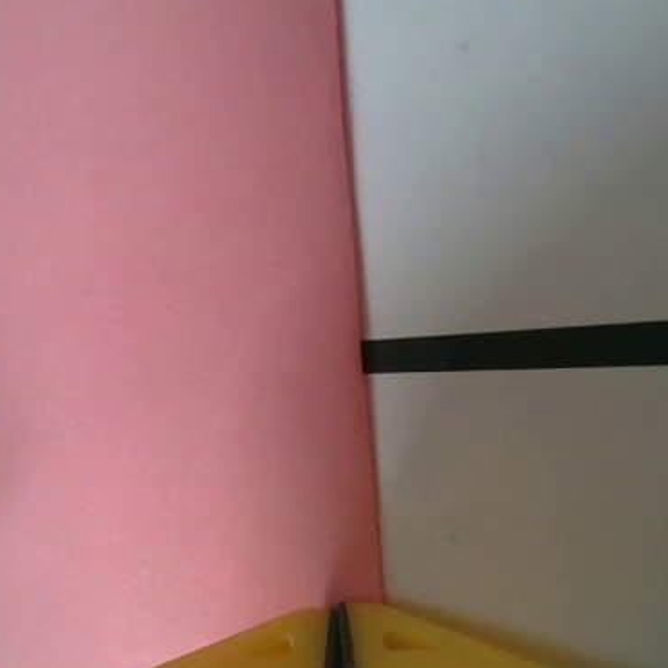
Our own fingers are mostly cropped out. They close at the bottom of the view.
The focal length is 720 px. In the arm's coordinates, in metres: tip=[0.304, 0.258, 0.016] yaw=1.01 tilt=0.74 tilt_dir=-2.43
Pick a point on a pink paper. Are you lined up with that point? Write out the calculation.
Pink paper: at (78, 141)
Spot straight below the gripper: (363, 626)
Gap right in the image ≈ -0.042 m
Gap up in the image ≈ 0.065 m
Image right, in the arm's axes = (cos(yaw), sin(yaw)) = (cos(1.01), sin(1.01)) = (0.532, 0.847)
Image up, in the arm's axes = (-sin(yaw), cos(yaw)) = (-0.847, 0.532)
Move = gap right · image right + gap up · image up = -0.042 · (0.532, 0.847) + 0.065 · (-0.847, 0.532) = (-0.077, -0.001) m
Target = tip + move = (0.304, 0.258) + (-0.077, -0.001) = (0.227, 0.257) m
Length of the move = √((-0.077)² + (-0.001)²) = 0.077 m
Lined up (within 0.02 m)? 0.077 ≥ 0.02, so no
